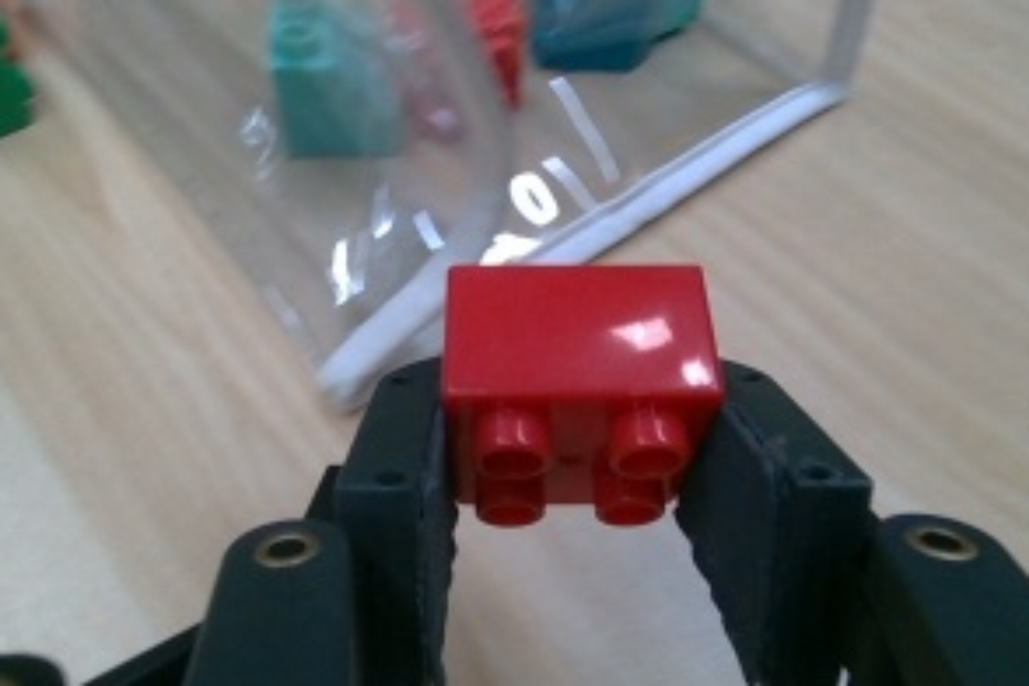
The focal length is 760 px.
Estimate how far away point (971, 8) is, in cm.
30.0
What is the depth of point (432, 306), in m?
0.162
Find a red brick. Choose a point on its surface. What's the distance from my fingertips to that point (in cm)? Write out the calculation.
Where the fingertips would meet: at (567, 423), depth ≈ 11.2 cm
Red brick: at (579, 383), depth ≈ 8.0 cm
Forward = object depth − fingertip depth = 8.0 − 11.2 = -3.2 cm
Right of the fingertips ≈ -0.1 cm
Down from the fingertips ≈ -0.7 cm
Total distance = √(forward² + right² + down²) = √((-3.2)² + (-0.1)² + (-0.7)²) = 3.3 cm
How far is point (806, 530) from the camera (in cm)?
7.0
